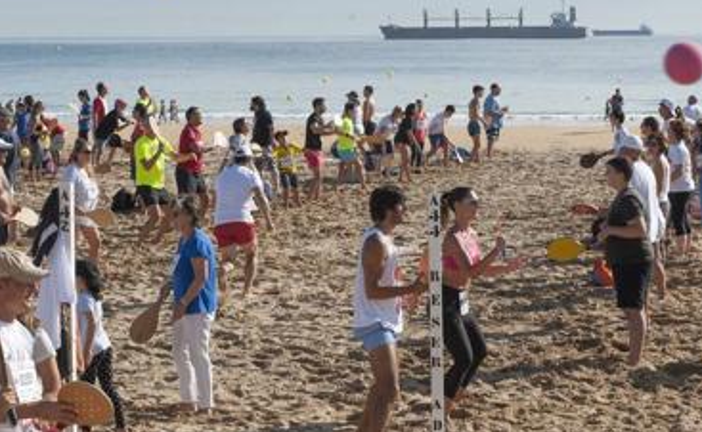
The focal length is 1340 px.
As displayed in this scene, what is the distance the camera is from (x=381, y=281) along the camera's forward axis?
6.96m

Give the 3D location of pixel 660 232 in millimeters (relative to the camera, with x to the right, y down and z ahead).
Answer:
(2653, 138, 11640)

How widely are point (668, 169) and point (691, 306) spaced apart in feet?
4.95

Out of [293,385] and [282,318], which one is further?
[282,318]

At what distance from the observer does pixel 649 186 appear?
1086 cm

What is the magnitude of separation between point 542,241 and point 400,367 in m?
5.98

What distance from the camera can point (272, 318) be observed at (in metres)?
11.0

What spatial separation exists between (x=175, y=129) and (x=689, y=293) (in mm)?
29012

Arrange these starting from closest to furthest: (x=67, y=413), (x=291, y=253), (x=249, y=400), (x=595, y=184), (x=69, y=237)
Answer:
1. (x=67, y=413)
2. (x=69, y=237)
3. (x=249, y=400)
4. (x=291, y=253)
5. (x=595, y=184)

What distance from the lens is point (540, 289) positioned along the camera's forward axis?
12210 millimetres

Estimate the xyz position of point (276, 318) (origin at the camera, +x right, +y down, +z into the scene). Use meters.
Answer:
(-0.61, 0.84, 11.03)

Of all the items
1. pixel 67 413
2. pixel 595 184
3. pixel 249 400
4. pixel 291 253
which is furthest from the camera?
pixel 595 184

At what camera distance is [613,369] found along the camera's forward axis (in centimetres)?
948

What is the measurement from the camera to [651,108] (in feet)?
191

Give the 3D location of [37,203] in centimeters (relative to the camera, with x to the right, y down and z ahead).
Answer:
(-440, -17, 1859)

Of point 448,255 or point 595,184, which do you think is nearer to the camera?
point 448,255

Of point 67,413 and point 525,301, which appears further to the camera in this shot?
point 525,301

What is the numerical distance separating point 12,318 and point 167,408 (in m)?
3.76

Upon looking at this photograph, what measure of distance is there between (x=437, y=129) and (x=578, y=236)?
28.1 feet

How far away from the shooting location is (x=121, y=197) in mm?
16065

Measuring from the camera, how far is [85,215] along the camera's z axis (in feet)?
35.6

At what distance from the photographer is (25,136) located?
73.5 ft

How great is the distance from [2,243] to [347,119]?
9.03m
